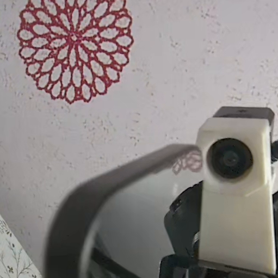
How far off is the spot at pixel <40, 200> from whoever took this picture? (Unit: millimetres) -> 683 mm
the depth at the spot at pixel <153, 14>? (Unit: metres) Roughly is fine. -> 0.66 m
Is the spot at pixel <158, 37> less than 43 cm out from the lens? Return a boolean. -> false
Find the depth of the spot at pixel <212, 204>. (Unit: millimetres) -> 194 mm
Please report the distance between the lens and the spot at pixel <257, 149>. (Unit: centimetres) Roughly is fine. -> 18 cm
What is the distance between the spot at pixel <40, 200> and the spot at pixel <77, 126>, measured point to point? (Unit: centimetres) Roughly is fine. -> 15 cm
